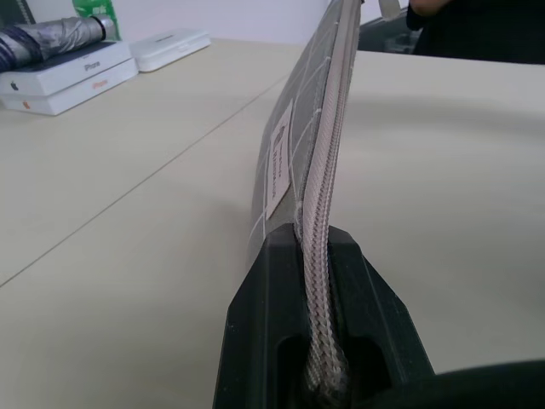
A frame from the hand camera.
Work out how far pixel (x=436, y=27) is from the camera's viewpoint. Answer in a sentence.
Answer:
Pixel (x=436, y=27) has a depth from the camera of 83.1 cm.
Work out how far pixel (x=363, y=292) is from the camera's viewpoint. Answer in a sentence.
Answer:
Pixel (x=363, y=292) has a depth from the camera of 6.2 cm.
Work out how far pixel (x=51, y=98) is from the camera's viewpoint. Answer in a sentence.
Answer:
Pixel (x=51, y=98) has a depth from the camera of 45.3 cm.
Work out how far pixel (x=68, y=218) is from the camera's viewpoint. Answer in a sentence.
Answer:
Pixel (x=68, y=218) has a depth from the camera of 27.3 cm.
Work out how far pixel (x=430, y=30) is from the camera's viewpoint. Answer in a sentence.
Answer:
Pixel (x=430, y=30) has a depth from the camera of 83.9 cm.
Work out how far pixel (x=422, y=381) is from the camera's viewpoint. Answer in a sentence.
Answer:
Pixel (x=422, y=381) has a depth from the camera of 4.9 cm.
